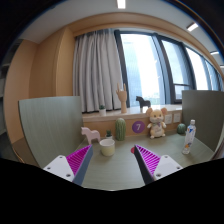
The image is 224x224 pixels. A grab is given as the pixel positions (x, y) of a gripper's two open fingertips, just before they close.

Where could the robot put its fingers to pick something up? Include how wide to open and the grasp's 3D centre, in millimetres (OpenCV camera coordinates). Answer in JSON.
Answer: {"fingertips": [[100, 149], [115, 148]], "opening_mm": 90, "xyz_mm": [-27, 227, 498]}

